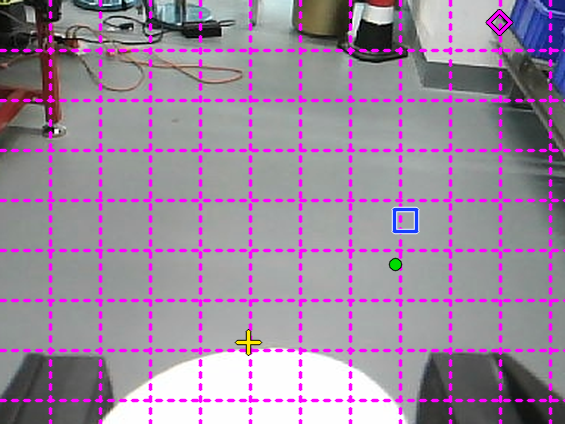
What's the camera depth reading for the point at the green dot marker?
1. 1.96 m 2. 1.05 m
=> 1. 1.96 m
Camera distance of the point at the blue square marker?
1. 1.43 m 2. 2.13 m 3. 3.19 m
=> 2. 2.13 m
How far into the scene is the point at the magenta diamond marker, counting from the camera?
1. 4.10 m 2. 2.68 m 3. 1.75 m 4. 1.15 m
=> 2. 2.68 m
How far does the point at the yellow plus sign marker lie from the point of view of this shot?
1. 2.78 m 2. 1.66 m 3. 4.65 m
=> 2. 1.66 m
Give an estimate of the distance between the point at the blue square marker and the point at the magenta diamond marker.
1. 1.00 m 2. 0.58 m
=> 1. 1.00 m
